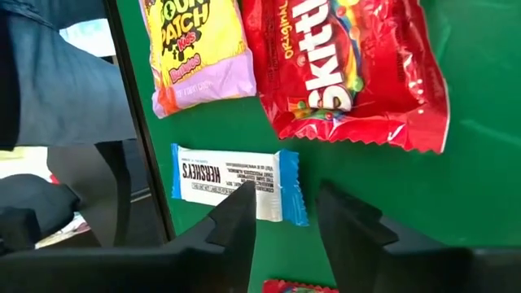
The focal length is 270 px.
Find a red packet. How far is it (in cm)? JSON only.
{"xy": [350, 73], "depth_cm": 8.5}
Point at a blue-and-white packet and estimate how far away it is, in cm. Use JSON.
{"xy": [232, 181], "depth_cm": 13.2}
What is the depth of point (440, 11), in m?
0.074
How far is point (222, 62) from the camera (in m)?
0.114
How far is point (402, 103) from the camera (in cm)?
7.8
